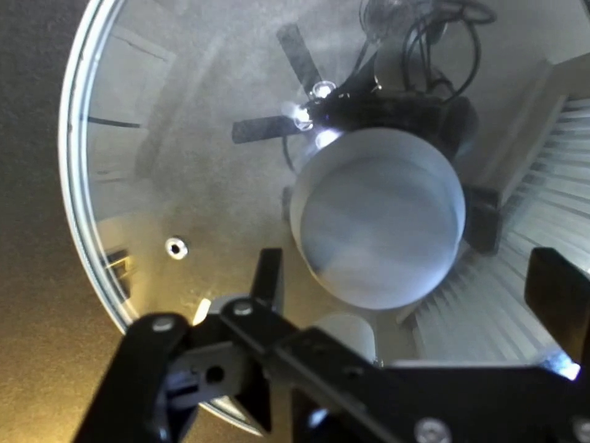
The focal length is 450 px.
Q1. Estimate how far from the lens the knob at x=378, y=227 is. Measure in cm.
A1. 14.9 cm.

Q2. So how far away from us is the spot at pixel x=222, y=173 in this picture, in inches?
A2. 8.4 in.

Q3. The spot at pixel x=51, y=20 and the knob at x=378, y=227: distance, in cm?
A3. 17.3 cm.

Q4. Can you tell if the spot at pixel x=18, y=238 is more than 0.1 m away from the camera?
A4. Yes.

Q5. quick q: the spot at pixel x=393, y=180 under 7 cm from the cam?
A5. No.

